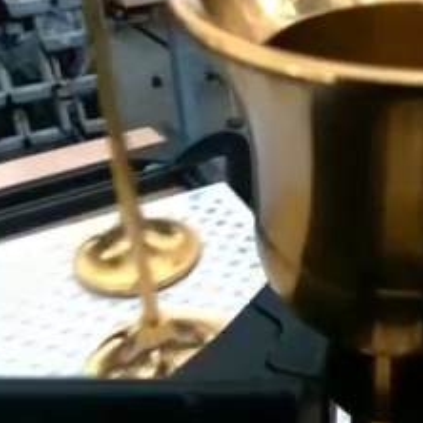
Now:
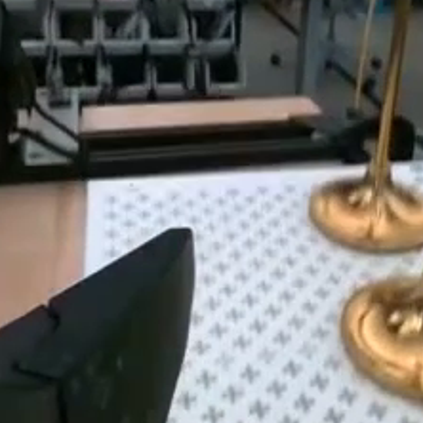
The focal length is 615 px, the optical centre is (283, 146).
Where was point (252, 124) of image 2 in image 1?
[88, 168]
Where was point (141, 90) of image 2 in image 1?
[15, 142]
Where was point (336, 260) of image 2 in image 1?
[93, 313]
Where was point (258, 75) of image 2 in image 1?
[140, 101]
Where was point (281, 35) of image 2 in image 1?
[158, 54]
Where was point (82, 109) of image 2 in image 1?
out of view
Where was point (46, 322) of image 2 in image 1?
on the gripper
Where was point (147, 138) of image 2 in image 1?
out of view
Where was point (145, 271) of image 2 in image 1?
on the gripper
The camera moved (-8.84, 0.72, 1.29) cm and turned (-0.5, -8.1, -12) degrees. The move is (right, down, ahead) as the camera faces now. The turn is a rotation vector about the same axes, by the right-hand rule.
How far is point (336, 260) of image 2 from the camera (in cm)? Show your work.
Same point in image 1: (93, 313)
Lens distortion: small
With the camera's turn undone = (93, 313) rotated by (0.5, 8.1, 12) degrees = (156, 269)
Shift in x = 156 - 336 = -180 px
Pixels from centre = 156 - 283 = -127 px
Depth = (focal length * move right - pixels from centre * move ahead) / shift = (615 * (-8.84) - (-127) * 1.29) / (-180) = (-5436.6 - (-163.83)) / (-180) = -5272.77 / (-180) = 29.3 cm
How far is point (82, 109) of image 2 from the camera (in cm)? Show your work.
Same point in image 1: out of view, so can't triangulate
Depth: about 73.9 cm
